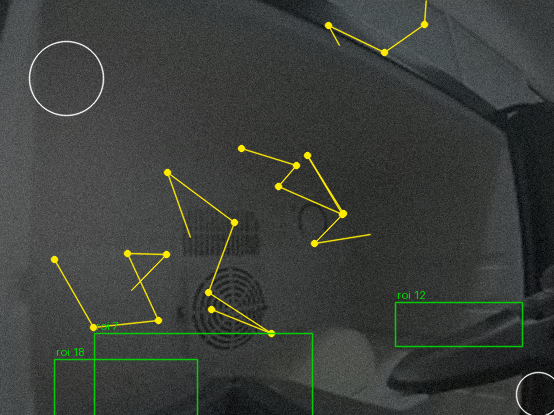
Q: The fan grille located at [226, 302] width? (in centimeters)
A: 8.0 centimetres
